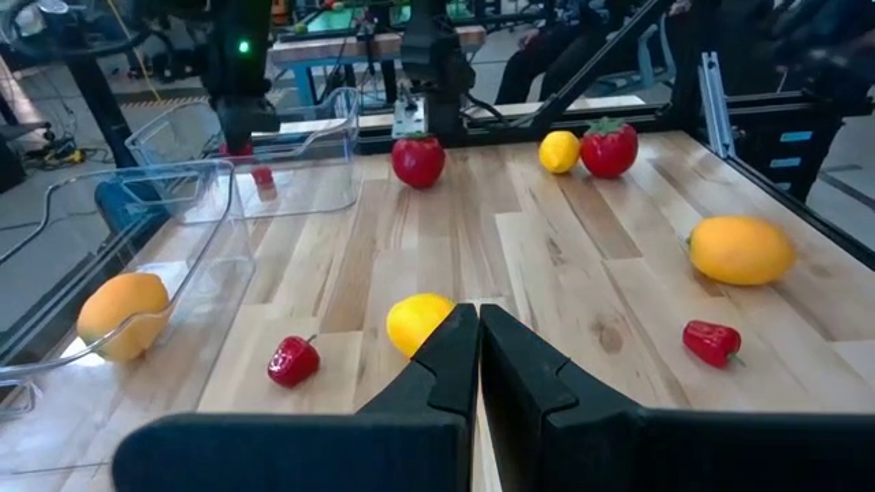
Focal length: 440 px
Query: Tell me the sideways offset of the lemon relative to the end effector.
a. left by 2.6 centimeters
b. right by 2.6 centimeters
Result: a
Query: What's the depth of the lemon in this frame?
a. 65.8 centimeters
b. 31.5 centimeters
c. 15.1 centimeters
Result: b
